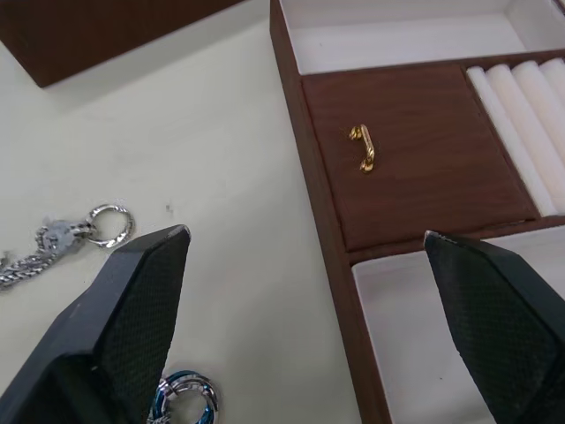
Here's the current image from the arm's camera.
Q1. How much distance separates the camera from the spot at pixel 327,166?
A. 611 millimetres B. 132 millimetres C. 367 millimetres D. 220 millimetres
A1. B. 132 millimetres

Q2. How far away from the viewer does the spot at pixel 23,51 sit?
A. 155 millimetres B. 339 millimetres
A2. A. 155 millimetres

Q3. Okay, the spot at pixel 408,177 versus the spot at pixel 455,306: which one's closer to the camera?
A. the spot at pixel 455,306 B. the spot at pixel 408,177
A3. A. the spot at pixel 455,306

